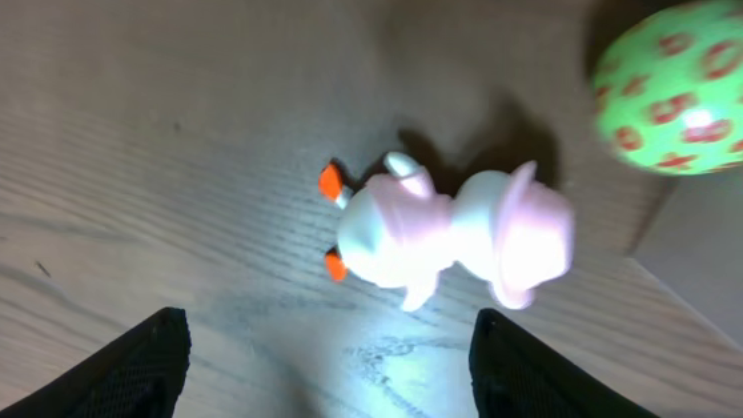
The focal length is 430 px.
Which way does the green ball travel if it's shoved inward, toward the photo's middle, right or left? left
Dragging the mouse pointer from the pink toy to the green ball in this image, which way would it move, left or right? right
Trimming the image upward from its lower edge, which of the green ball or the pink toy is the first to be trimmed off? the pink toy
